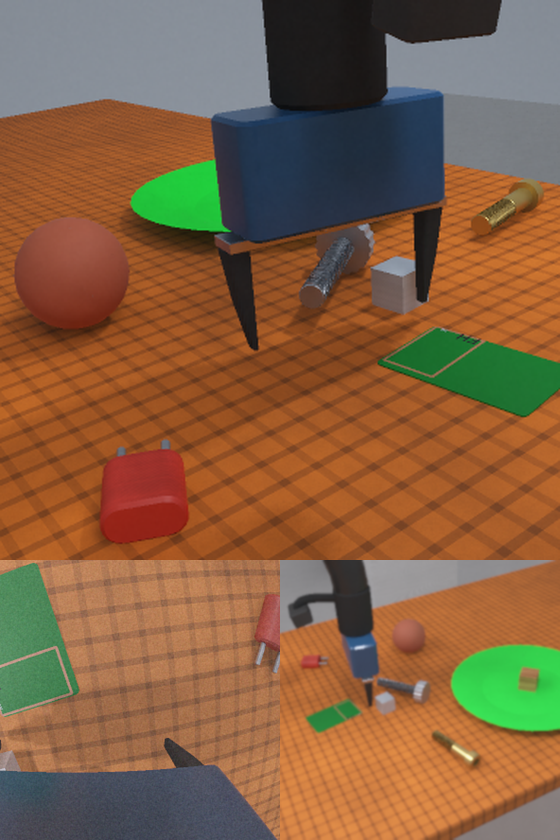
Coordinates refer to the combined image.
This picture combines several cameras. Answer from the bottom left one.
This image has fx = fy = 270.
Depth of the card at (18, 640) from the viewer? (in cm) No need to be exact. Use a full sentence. The camera sees the card at (18, 640) at a depth of 15 cm.
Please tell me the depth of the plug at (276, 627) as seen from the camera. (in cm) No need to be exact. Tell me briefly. The depth of the plug at (276, 627) is 17 cm.
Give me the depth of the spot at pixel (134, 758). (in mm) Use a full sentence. From where the picture was taken, the spot at pixel (134, 758) is about 190 mm away.
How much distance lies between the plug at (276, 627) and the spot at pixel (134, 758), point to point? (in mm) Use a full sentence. Taking depth into account, the plug at (276, 627) and the spot at pixel (134, 758) are 134 mm apart.
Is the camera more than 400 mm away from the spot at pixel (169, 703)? no
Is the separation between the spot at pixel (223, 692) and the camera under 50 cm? yes
